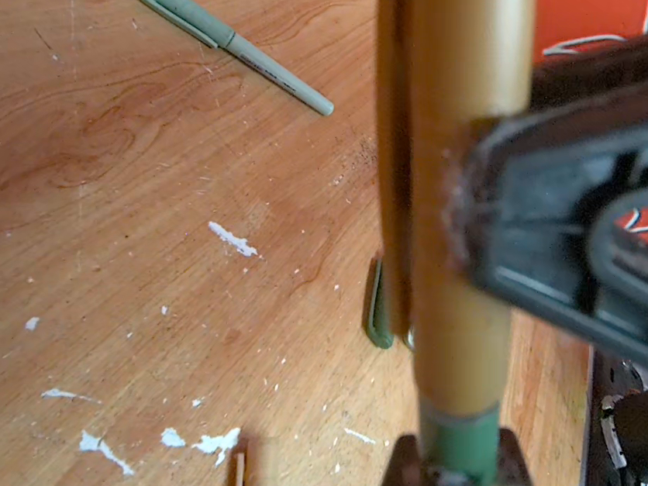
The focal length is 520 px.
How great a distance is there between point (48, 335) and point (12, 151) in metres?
0.07

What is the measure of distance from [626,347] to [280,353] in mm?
236

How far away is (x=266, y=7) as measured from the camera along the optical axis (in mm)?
388

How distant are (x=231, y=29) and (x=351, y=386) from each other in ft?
0.70

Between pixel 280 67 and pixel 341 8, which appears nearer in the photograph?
pixel 280 67

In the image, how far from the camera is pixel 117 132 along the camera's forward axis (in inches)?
11.01

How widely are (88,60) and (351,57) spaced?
0.21 meters

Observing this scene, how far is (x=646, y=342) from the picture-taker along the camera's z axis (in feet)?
0.19

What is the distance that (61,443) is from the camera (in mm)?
222

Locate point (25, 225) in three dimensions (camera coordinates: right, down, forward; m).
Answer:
(-0.114, -0.009, 0.242)

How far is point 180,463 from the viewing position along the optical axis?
0.24m

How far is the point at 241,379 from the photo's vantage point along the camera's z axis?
26.8cm

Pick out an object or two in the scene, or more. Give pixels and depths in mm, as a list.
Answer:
- slim sage-green plastic pen (463,435): 68 mm
- stubby tan plastic cap (483,36): 47 mm
- capped green pen (232,40): 336 mm

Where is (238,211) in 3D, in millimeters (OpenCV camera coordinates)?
(-43, -18, 304)

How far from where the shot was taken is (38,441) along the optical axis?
218 millimetres

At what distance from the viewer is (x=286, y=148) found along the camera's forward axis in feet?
1.12

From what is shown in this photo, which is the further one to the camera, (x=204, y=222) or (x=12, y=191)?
(x=204, y=222)
